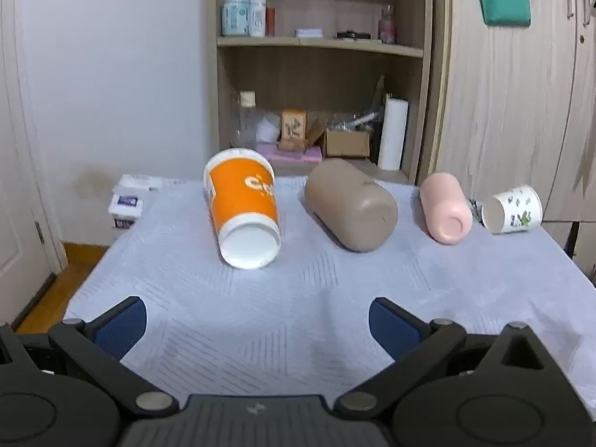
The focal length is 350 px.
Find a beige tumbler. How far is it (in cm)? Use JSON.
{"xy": [360, 212], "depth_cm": 33.8}
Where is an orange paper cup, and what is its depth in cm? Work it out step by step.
Pixel: (238, 178)
Edges: (210, 212), (275, 205)
Size in the image = √((275 − 210)² + (212 − 205)²) = 65 px
Real size ≈ 6.7 cm
Depth = focal length × real size / size in the image = 350 × 6.7 / 65 = 36.1 cm
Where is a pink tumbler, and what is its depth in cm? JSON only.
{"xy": [448, 214], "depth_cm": 36.2}
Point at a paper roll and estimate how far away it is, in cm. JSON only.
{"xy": [396, 108], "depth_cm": 76.3}
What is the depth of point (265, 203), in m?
0.35
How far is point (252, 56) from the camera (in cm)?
93.1
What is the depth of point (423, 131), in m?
0.72
